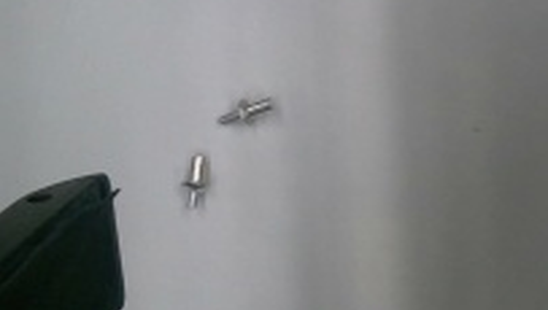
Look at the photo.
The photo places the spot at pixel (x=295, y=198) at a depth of 199 millimetres.
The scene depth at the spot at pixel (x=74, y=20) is 197 millimetres.
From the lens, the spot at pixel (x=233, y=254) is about 199 millimetres away.
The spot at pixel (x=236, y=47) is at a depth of 198 millimetres.
